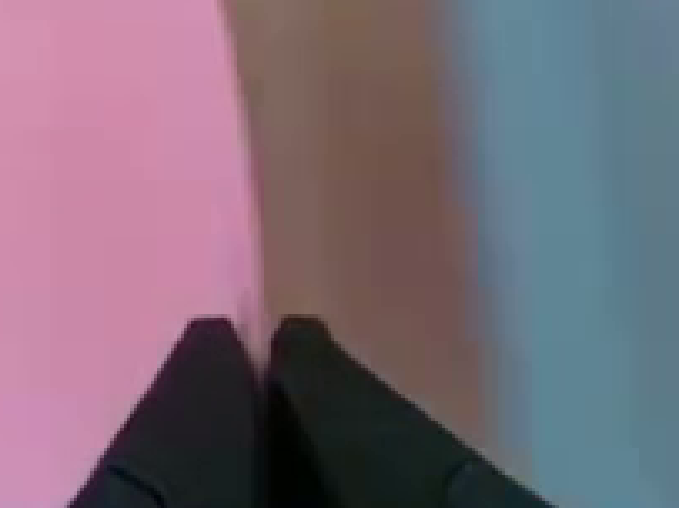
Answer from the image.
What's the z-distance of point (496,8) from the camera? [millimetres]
Approximately 220 mm.
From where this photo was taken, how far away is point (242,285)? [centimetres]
Its depth is about 11.6 cm.
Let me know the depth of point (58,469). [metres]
Point (58,469) sits about 0.148 m away.
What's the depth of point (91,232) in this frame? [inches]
Somewhere near 5.5 in.
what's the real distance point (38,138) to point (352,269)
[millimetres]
Estimated: 112 mm.
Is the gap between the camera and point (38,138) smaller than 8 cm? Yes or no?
no
